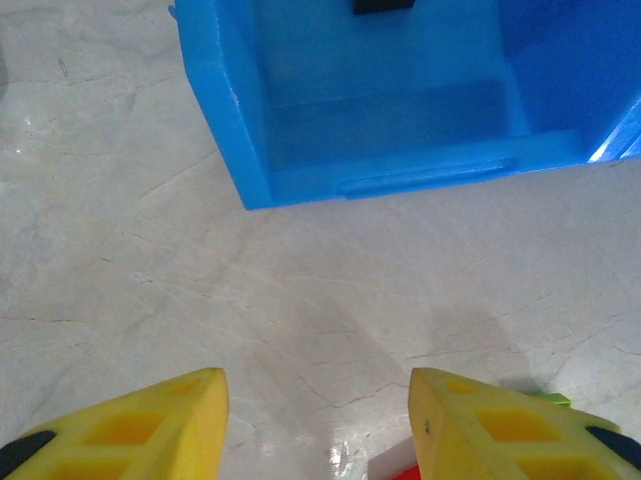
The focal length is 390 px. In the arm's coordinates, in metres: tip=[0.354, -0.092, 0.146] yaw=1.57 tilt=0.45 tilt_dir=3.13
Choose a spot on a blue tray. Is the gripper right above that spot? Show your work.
Blue tray: at (328, 102)
Going straight down, the gripper lands at: (314, 303)
Error right in the picture ~ 0.008 m
Error up in the picture ~ 0.109 m
Picture right, in the arm's axes = (cos(yaw), sin(yaw)) = (cos(1.57), sin(1.57)) = (0.001, 1.000)
Picture up, in the arm's axes = (-sin(yaw), cos(yaw)) = (-1.000, 0.001)
Move = error right * picture right + error up * picture up = 0.008 * (0.001, 1.000) + 0.109 * (-1.000, 0.001) = (-0.109, 0.008) m
Target = tip + move = (0.354, -0.092) + (-0.109, 0.008) = (0.245, -0.084) m
Length of the move = sqrt((-0.109)**2 + 0.008**2) = 0.109 m
Lined up (within 0.02 m)? 0.109 >= 0.02, so no
